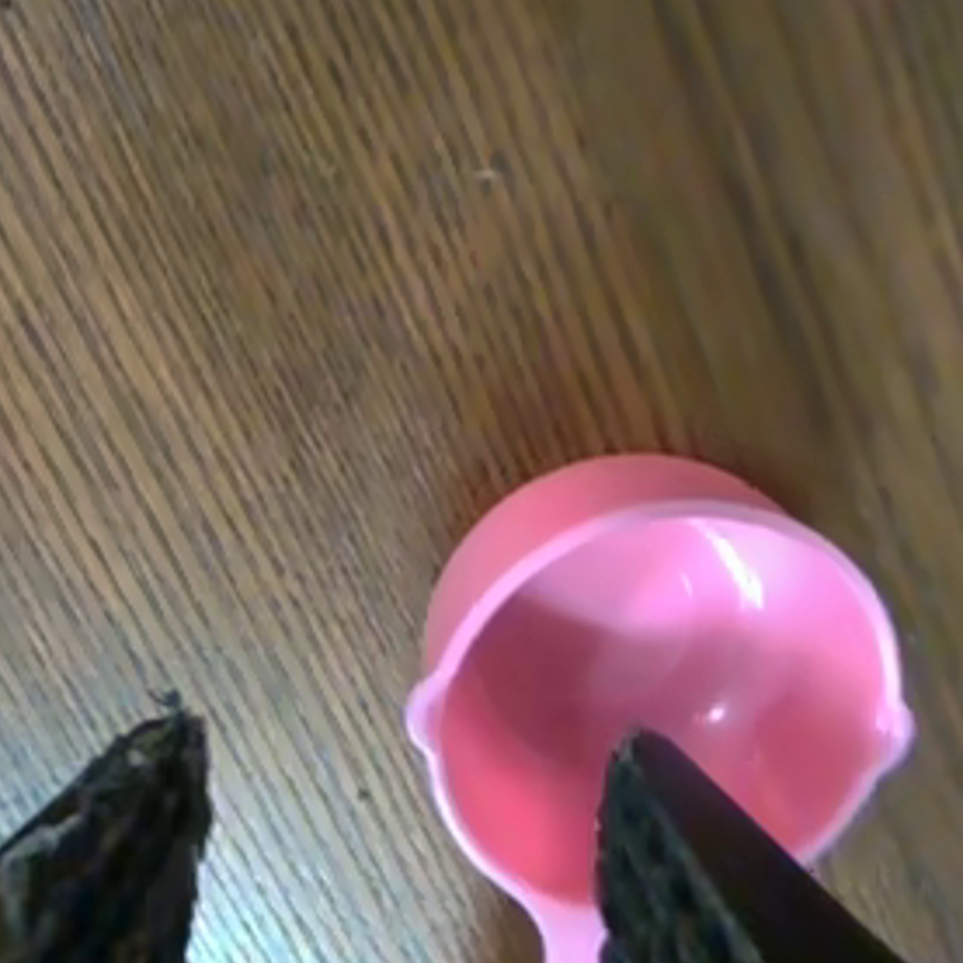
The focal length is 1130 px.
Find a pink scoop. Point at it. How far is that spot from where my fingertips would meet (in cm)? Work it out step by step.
Where the fingertips would meet: at (411, 786), depth ≈ 9.5 cm
Pink scoop: at (648, 606), depth ≈ 12.8 cm
Ahead = object depth - fingertip depth = 12.8 - 9.5 = 3.3 cm
Right of the fingertips ≈ 2.7 cm
Down from the fingertips ≈ -0.9 cm
Distance = √(ahead² + right² + down²) = √(3.3² + 2.7² + (-0.9)²) = 4.4 cm
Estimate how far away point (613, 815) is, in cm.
9.8
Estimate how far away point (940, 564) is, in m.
0.133
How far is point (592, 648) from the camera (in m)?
0.129
